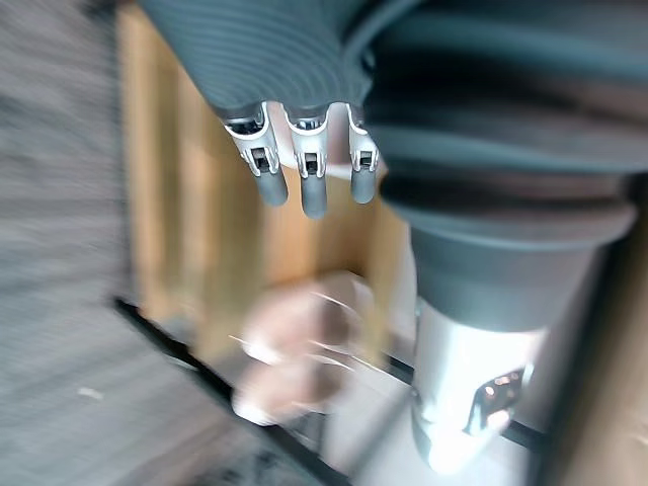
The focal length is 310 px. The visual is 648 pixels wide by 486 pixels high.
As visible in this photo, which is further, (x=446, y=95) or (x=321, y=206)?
(x=321, y=206)

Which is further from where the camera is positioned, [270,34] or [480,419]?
[480,419]

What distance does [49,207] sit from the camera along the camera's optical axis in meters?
0.54

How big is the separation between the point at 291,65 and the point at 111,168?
2.276ft

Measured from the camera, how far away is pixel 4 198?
0.49m

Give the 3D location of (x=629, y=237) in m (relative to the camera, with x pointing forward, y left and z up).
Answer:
(0.215, -0.210, 0.011)

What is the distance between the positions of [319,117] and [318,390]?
0.45 meters

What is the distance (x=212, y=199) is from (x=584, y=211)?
1.546 feet

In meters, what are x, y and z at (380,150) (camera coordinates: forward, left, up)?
(0.071, -0.011, 0.024)

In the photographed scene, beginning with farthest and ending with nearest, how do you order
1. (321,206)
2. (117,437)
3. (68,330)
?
(117,437) → (68,330) → (321,206)

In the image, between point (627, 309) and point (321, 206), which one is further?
point (627, 309)

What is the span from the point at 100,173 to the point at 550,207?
28.67 inches

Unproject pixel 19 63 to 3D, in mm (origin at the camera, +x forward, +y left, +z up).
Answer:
(454, 475, 288)

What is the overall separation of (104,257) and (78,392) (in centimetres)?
31.4

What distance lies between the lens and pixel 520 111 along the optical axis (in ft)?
0.17

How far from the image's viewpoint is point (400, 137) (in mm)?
63

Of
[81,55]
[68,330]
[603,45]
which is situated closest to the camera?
[603,45]

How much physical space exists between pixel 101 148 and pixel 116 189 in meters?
0.08

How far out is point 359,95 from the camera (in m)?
0.07

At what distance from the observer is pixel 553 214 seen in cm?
6.6

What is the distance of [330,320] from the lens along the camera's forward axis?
45.8cm

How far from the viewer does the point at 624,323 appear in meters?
0.21

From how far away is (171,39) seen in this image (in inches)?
2.38
